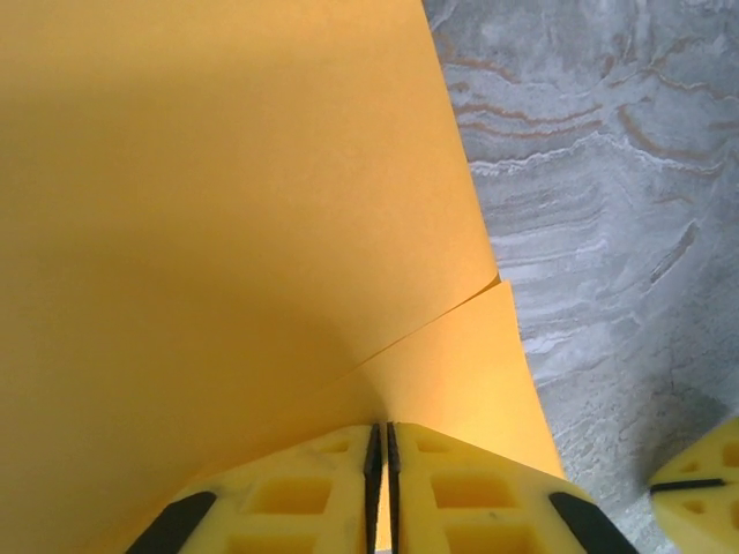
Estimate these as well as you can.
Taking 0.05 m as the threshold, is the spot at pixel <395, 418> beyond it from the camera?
Yep
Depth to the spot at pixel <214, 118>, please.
The spot at pixel <214, 118> appears at a camera distance of 0.067 m.
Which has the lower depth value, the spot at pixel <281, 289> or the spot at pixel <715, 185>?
When the spot at pixel <281, 289> and the spot at pixel <715, 185> are compared by distance to the camera, the closer is the spot at pixel <281, 289>.
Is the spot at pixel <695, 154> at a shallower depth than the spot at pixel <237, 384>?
Nope
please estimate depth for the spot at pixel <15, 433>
The picture puts the spot at pixel <15, 433> at a depth of 0.064 m.
